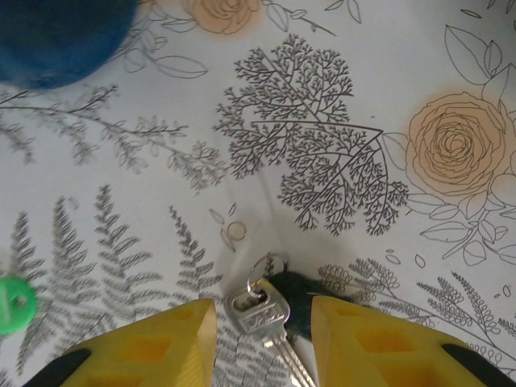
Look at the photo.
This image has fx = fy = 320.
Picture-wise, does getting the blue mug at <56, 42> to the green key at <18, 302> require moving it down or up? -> Down
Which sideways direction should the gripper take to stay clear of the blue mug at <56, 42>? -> Right
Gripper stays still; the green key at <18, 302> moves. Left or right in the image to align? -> Right
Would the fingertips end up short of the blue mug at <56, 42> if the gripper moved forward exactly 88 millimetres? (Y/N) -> N
